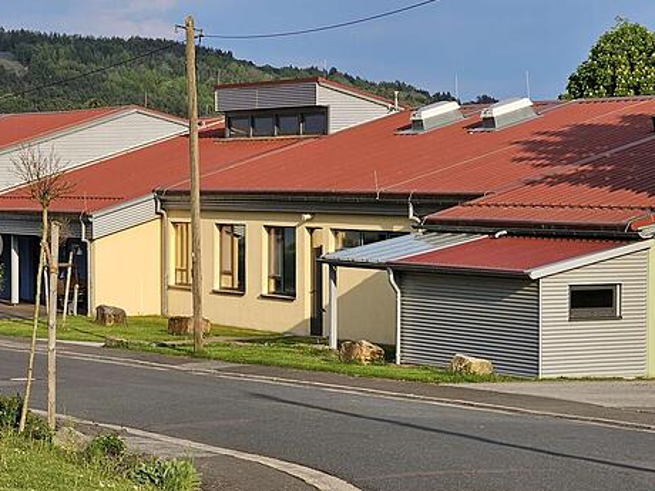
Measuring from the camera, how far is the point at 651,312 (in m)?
28.1

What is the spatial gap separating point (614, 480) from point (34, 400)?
10.9 metres

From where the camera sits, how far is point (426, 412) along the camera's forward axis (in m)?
21.7

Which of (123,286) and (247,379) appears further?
(123,286)

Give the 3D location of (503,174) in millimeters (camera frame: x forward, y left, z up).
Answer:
(35714, -4082, 1653)

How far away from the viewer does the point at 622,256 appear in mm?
27959

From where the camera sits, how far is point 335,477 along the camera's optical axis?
606 inches

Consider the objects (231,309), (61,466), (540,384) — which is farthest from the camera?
(231,309)

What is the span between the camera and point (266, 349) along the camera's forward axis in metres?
33.5

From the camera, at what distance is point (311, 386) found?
84.7ft

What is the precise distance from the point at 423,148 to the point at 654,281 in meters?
14.5

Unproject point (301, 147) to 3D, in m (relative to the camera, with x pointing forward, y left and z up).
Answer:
(46.86, 0.80, 3.00)

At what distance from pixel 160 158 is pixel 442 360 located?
24493mm

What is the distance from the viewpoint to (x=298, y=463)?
54.0 feet

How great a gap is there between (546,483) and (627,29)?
51.5 metres

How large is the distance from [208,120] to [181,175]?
47.3 feet

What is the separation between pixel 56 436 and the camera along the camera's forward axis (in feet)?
55.1

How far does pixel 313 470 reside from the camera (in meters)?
15.9

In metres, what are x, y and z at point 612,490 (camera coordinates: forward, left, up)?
(14.02, -2.60, -2.23)

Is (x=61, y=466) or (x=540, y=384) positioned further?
(x=540, y=384)

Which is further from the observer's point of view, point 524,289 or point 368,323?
point 368,323

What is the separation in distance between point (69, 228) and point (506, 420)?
25968mm

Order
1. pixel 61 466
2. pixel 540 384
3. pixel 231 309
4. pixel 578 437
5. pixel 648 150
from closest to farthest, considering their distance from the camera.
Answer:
pixel 61 466
pixel 578 437
pixel 540 384
pixel 648 150
pixel 231 309
